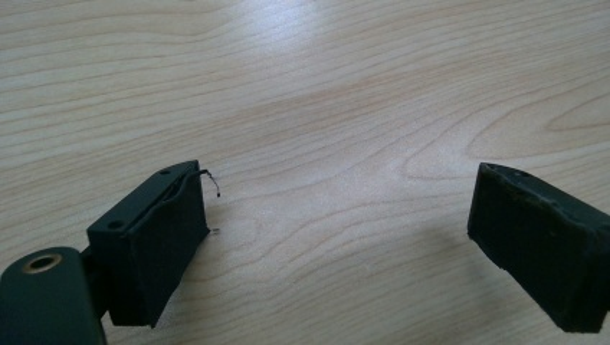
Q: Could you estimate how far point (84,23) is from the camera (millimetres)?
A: Approximately 141 mm.
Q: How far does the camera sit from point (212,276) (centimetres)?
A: It's 9.6 cm away.
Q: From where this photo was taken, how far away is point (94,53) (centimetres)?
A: About 13.3 cm.
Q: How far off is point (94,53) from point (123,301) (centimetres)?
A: Approximately 11.7 cm.
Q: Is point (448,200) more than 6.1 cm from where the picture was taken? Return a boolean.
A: true
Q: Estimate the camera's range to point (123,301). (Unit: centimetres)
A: About 6.3 cm from the camera.
